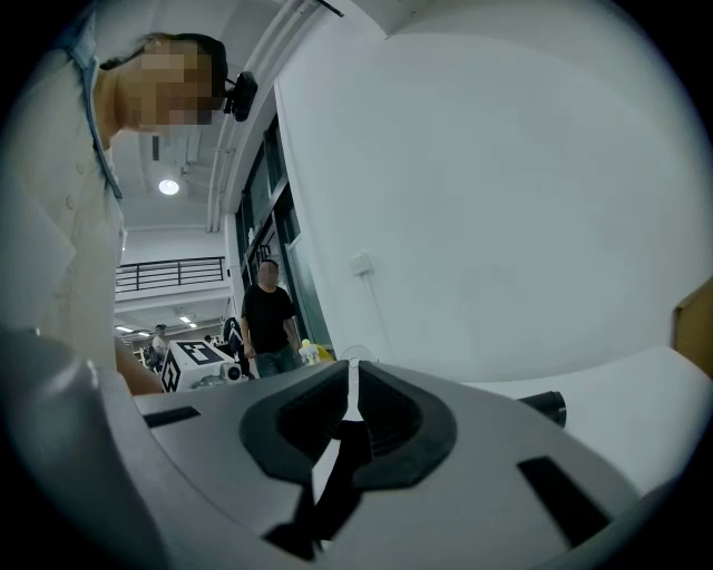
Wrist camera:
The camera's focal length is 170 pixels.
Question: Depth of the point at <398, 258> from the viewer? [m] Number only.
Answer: 0.628

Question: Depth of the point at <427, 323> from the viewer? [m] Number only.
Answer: 0.570

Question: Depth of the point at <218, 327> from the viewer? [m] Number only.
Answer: 4.325

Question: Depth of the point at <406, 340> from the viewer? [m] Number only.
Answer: 0.638

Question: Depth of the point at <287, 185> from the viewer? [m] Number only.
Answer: 1.761

